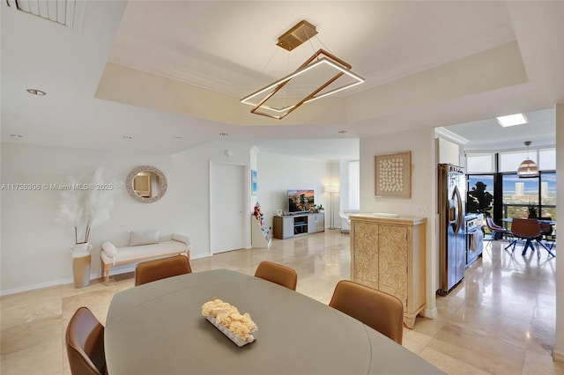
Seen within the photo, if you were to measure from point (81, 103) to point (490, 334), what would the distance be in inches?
172

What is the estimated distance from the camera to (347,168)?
29.5 feet

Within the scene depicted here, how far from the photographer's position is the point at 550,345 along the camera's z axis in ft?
8.13

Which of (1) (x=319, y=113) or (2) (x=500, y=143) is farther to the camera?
(2) (x=500, y=143)

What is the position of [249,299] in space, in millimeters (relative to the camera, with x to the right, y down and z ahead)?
(-224, 782, 1815)

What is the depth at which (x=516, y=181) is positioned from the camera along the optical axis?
696 cm

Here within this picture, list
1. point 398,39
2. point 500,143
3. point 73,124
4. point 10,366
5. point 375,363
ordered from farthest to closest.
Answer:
1. point 500,143
2. point 73,124
3. point 10,366
4. point 398,39
5. point 375,363

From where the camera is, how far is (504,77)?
6.21 ft

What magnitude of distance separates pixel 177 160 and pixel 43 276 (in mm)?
2787

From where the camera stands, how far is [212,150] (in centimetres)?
575

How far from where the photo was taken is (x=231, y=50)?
6.62 ft

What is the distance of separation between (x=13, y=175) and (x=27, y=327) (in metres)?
2.30

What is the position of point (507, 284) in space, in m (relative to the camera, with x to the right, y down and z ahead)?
(3.47, 1.50, 4.02)

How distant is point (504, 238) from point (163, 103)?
29.7 feet

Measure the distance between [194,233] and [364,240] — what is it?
3704mm

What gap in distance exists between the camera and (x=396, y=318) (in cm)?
151

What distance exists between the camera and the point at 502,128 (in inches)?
180

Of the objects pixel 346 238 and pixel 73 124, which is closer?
pixel 73 124

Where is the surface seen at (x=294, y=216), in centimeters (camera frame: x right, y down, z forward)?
(38, 89, 782)

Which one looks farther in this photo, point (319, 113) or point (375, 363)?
point (319, 113)

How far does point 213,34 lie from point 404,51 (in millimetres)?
1459

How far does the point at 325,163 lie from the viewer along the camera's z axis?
9398 mm

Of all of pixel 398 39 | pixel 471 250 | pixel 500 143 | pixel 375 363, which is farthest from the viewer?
pixel 500 143
